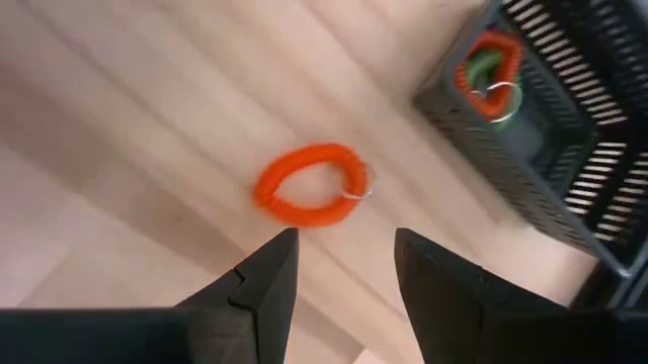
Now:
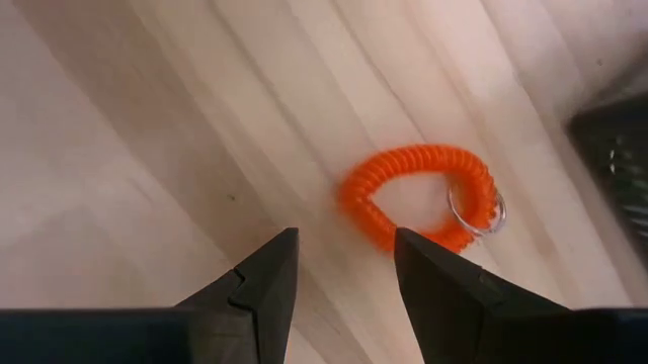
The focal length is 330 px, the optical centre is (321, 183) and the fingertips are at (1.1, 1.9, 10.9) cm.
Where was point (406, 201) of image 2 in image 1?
[302, 188]
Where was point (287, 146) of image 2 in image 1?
[205, 172]
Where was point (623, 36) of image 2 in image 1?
[440, 24]
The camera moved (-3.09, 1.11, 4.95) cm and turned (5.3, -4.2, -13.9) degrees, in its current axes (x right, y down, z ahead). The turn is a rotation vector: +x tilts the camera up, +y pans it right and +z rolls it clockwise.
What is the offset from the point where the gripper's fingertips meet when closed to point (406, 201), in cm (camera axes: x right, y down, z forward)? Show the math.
In image 1: (302, 188)
Lens distortion: small
With the camera's turn undone = (302, 188) rotated by (-5.3, 4.2, 13.9) degrees = (322, 217)
Disparity in x = 322 − 406 = -84 px
Pixels from centre = 322 − 321 = 1 px
Depth = (focal length × move right − pixels from centre × move ahead) ÷ disparity = (330 × (-3.09) − 1 × 4.95) ÷ (-84) = (-1019.7 − 4.95) ÷ (-84) = -1024.65 ÷ (-84) = 12.2 cm
Right of the camera = (x − centre x) × depth ÷ focal length = (406 − 321) × 12.2 ÷ 330 = 3.1 cm
Down from the camera = (y − centre y) × depth ÷ focal length = (201 − 183) × 12.2 ÷ 330 = 0.7 cm
Offset = (right, down, depth) − fingertips = (3.1, 0.7, 12.2) − (1.1, 1.9, 10.9) = (2.0, -1.2, 1.3) cm
Would the fingertips close on that exact spot? no
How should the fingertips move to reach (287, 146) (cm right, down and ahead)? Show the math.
In image 1: (205, 172)
Lens distortion: small
With the camera's turn undone = (205, 172) rotated by (-5.3, 4.2, 13.9) degrees = (234, 178)
Disparity in x = 234 − 287 = -53 px
Pixels from centre = 234 − 321 = -87 px
Depth = (focal length × move right − pixels from centre × move ahead) ÷ disparity = (330 × (-3.09) − (-87) × 4.95) ÷ (-53) = (-1019.7 − (-430.65)) ÷ (-53) = -589.05 ÷ (-53) = 11.1 cm
Right of the camera = (x − centre x) × depth ÷ focal length = (287 − 321) × 11.1 ÷ 330 = -1.1 cm
Down from the camera = (y − centre y) × depth ÷ focal length = (146 − 183) × 11.1 ÷ 330 = -1.2 cm
Offset = (right, down, depth) − fingertips = (-1.1, -1.2, 11.1) − (1.1, 1.9, 10.9) = (-2.2, -3.1, 0.2) cm
Would the fingertips close on that exact spot? no
